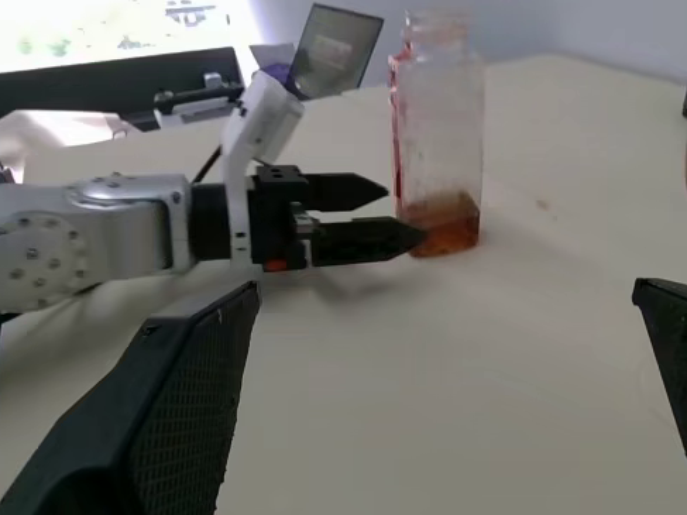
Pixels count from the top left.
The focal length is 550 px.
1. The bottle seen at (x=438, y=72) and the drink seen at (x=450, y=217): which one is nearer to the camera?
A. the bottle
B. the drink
A.
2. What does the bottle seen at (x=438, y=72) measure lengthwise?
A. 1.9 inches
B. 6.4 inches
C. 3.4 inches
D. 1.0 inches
B.
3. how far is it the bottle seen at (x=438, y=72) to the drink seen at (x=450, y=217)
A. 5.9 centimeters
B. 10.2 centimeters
B.
